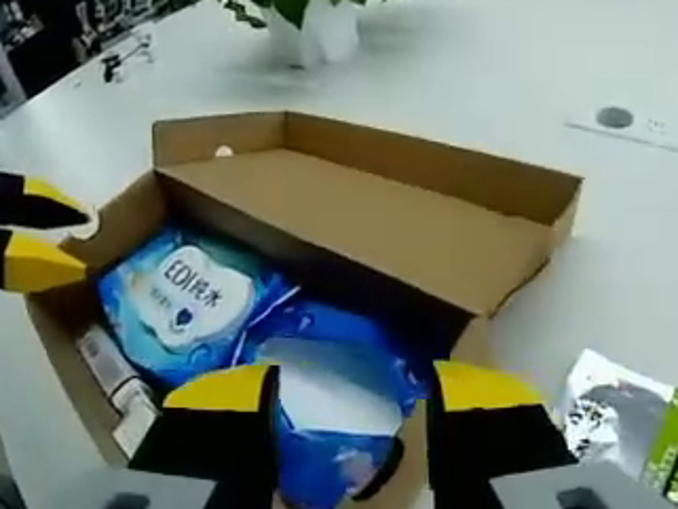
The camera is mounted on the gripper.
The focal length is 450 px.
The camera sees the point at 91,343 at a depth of 30.3 cm.
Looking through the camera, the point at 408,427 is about 15.2 cm away.
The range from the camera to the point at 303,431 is 19.3 cm.
